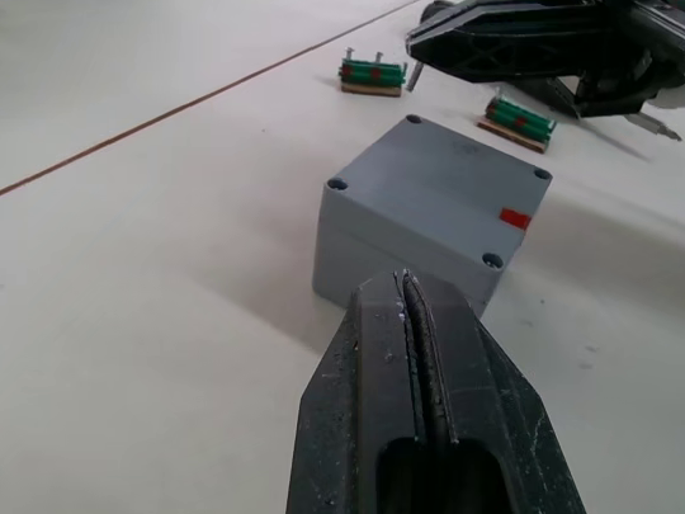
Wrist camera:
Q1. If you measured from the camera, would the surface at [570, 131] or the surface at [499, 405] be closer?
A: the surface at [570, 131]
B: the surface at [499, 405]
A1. B

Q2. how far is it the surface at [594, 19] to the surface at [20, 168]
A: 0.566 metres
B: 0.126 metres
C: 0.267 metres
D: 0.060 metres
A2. C

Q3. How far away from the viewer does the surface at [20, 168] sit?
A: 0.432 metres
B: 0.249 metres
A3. B

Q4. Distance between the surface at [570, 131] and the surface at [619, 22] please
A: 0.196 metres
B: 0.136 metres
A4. A

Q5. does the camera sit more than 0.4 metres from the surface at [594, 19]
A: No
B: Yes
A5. A

